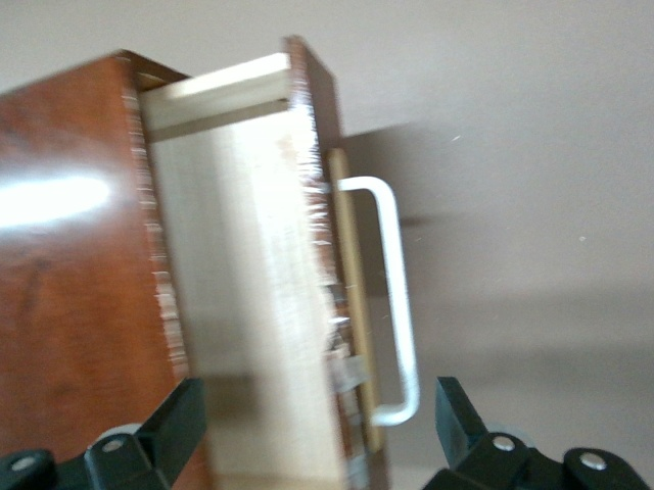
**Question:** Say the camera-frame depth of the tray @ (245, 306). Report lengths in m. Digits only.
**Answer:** 0.294

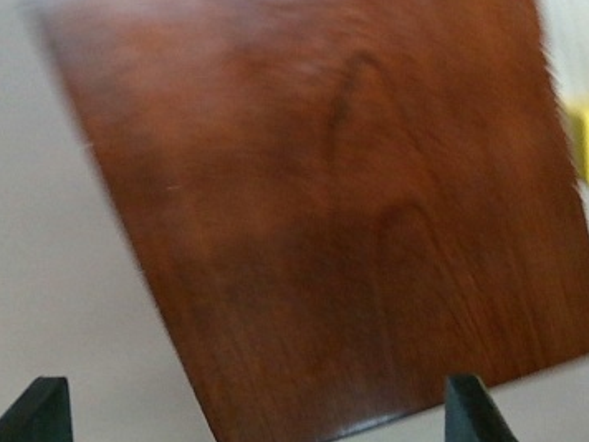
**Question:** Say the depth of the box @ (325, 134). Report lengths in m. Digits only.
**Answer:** 0.351

